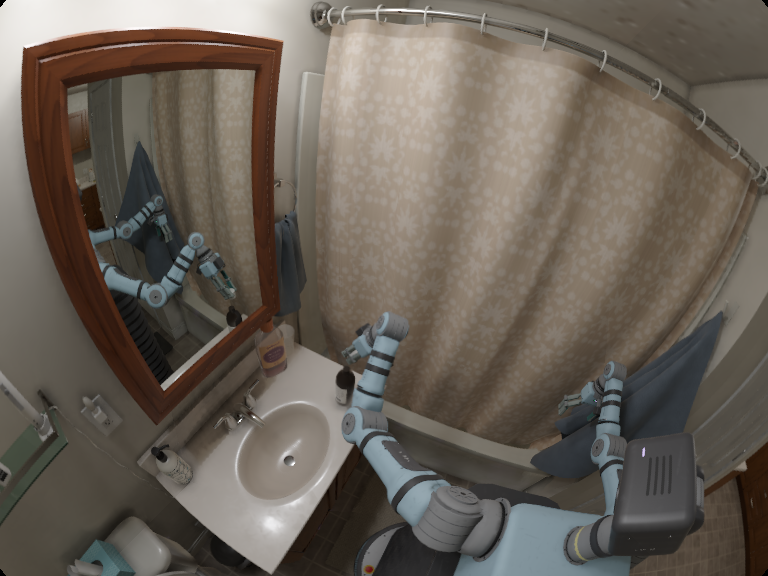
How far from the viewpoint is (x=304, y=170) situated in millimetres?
875

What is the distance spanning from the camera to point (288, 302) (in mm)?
959

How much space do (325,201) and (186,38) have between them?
72.6 cm

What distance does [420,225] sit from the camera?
826 mm

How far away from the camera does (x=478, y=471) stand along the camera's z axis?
4.387 ft

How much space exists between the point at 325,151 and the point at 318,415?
2.972 ft

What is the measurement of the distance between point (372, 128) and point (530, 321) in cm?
80.1

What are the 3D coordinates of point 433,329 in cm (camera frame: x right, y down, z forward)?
(19.3, 16.2, 110.0)

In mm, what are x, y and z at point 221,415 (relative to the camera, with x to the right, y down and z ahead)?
(-564, 442, 816)

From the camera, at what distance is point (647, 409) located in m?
0.602

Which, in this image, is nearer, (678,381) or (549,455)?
(678,381)

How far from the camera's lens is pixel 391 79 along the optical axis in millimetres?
658

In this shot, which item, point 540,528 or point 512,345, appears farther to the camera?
point 512,345

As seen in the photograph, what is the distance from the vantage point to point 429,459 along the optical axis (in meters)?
1.445

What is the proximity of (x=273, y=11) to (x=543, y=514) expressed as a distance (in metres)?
1.182

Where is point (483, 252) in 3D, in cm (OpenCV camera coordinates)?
(29.7, -10.6, 81.7)

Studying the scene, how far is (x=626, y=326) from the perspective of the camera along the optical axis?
719 millimetres

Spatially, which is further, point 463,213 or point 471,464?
point 471,464

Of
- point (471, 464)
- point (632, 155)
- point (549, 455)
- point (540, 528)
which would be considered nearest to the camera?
point (540, 528)

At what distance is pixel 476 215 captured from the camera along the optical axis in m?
0.796

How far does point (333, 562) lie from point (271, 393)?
0.998m

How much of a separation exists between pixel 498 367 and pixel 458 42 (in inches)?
43.20

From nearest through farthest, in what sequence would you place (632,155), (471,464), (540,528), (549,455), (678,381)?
(540,528) < (632,155) < (678,381) < (549,455) < (471,464)
